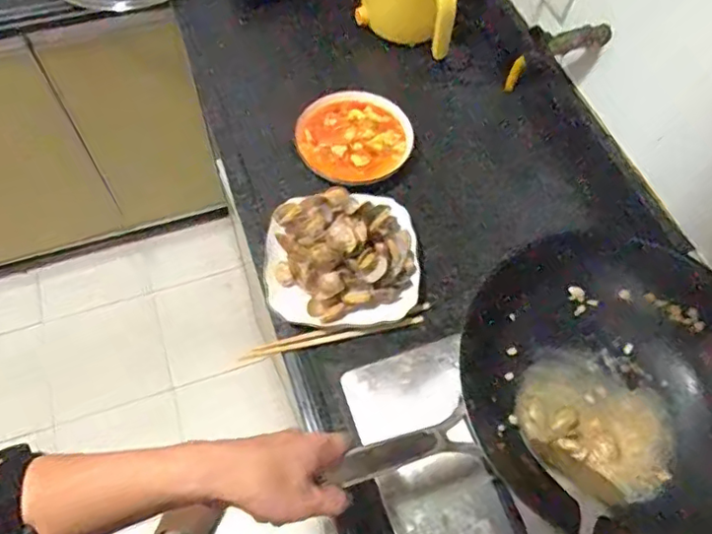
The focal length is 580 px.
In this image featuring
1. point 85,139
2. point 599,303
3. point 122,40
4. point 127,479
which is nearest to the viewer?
point 127,479

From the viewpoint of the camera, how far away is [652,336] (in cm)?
66.1

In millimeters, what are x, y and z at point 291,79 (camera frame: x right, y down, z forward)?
(-135, -394, 1207)

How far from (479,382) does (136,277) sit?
116.9 cm

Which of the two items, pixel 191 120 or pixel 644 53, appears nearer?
pixel 644 53

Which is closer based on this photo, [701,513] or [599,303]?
[701,513]

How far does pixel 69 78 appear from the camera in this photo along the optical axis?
3.923 feet

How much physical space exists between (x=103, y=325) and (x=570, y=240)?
4.090ft

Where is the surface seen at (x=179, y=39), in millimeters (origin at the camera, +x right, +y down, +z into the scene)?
(-353, -456, 1156)

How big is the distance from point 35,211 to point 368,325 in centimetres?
111.4

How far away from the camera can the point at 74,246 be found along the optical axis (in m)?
1.548

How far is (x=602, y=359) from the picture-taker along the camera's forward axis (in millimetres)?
661

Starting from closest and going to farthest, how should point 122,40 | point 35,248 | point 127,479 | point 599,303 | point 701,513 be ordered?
point 127,479 → point 701,513 → point 599,303 → point 122,40 → point 35,248

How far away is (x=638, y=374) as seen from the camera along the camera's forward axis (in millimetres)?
652

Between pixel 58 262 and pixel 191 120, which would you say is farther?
pixel 58 262

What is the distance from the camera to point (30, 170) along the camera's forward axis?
136.9 centimetres

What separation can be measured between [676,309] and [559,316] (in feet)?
0.419

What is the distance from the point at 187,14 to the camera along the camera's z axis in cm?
110.7

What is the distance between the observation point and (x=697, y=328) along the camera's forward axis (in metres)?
0.650

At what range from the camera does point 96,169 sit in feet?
4.760

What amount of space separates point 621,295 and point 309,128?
0.484 m

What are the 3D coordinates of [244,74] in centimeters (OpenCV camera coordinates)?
(-23.6, -40.6, 121.2)

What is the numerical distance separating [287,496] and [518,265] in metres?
0.390
